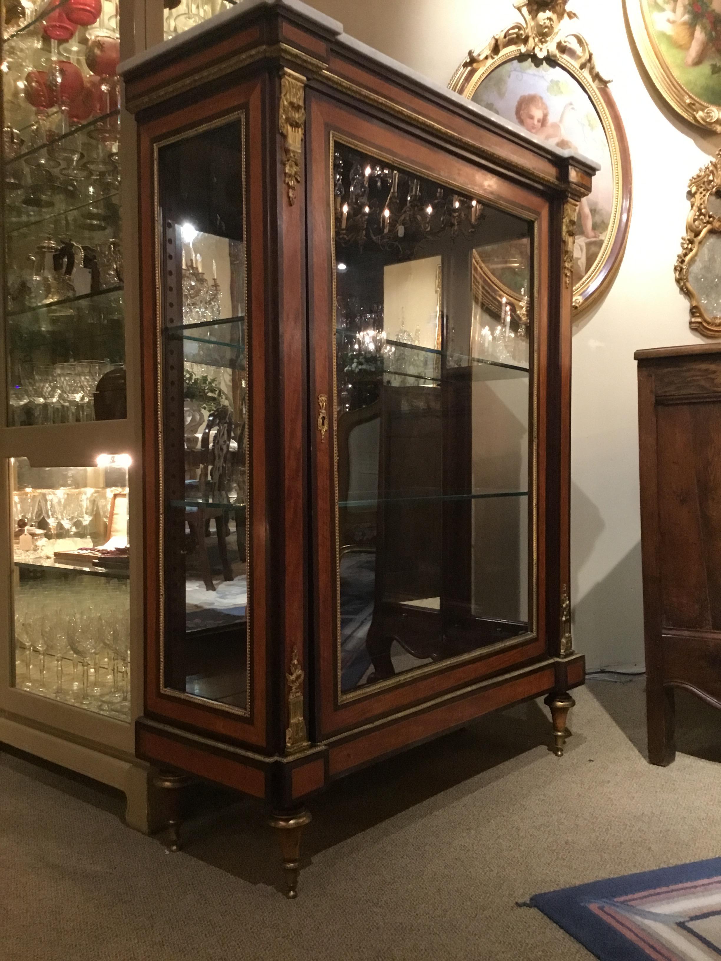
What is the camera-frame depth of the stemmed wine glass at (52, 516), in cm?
229.1
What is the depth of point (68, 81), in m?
2.21
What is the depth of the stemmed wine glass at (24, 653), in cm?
234.4
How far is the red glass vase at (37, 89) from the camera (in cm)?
231.2
